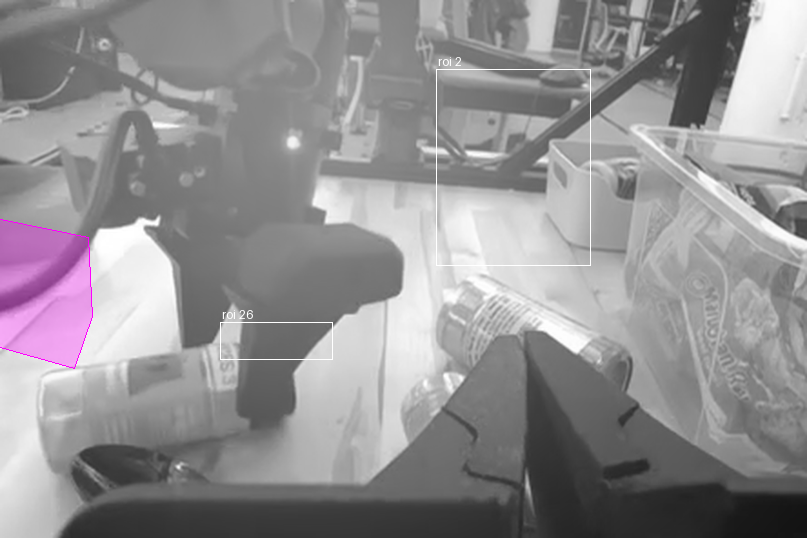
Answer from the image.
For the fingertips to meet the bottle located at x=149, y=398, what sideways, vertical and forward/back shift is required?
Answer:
For the jaws to reach the bottle located at x=149, y=398, they need to travel 15.8 cm to the left, 10.3 cm down and 13.9 cm forward.
